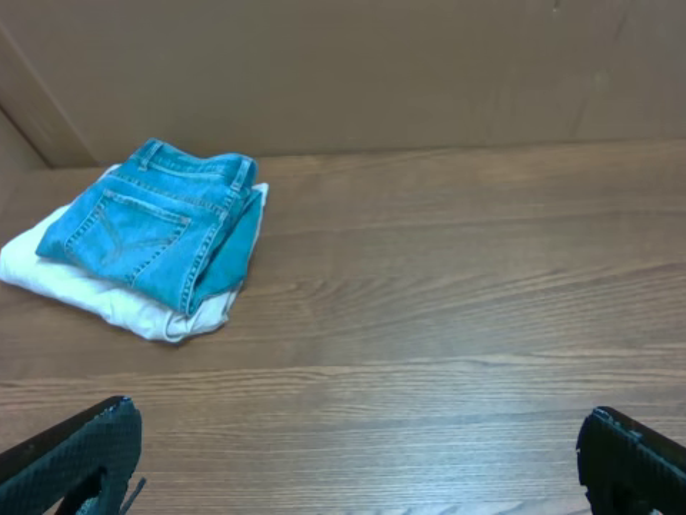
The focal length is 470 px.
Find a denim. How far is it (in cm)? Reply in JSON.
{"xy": [156, 229], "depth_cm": 60.5}
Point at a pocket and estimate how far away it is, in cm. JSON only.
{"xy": [127, 231], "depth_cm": 60.5}
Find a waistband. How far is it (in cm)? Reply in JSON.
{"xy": [229, 166], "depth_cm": 63.4}
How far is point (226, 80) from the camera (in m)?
0.666
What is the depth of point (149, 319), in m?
0.572
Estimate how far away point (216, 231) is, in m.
0.596
